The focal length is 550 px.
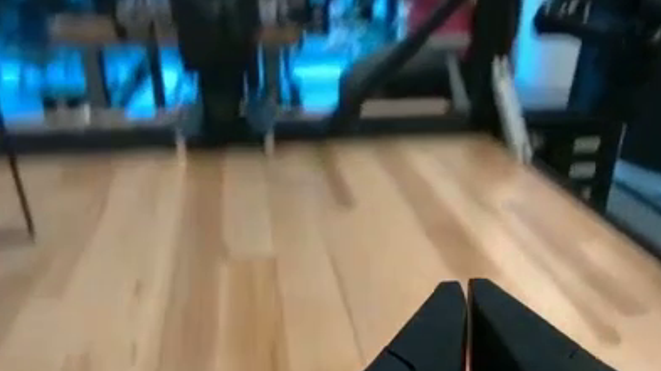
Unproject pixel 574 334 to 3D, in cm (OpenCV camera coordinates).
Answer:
(16.6, 10.2, 34.7)

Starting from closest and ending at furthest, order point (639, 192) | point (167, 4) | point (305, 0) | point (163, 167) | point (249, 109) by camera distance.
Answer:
point (167, 4) < point (305, 0) < point (163, 167) < point (249, 109) < point (639, 192)

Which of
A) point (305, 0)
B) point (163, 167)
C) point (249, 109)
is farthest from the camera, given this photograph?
point (249, 109)

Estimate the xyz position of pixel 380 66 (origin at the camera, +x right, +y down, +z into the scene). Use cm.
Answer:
(6.9, -15.7, 72.4)

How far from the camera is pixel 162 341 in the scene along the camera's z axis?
366 mm

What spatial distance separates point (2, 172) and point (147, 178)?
15.9cm

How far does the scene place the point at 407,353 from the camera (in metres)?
0.071

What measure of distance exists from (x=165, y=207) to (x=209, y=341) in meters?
0.228

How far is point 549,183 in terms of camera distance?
0.602 m

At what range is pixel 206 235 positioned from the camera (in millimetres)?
501

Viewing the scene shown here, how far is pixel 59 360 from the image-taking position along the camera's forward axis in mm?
353

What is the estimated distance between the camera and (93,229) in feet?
1.710

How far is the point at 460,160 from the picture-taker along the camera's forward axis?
0.678 metres

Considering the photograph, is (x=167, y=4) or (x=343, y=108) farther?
(x=343, y=108)

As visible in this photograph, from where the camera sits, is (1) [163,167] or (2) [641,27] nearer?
(1) [163,167]

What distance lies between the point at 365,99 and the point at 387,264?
34.2cm

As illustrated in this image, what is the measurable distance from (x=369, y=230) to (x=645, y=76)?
56.1 centimetres

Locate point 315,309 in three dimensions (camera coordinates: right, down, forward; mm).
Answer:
(-9, 89, 390)

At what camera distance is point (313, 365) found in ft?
1.102

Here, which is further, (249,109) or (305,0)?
(249,109)

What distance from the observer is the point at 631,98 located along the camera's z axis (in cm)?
79.2

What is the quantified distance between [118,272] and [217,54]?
33.0 centimetres

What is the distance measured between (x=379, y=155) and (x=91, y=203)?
12.73 inches
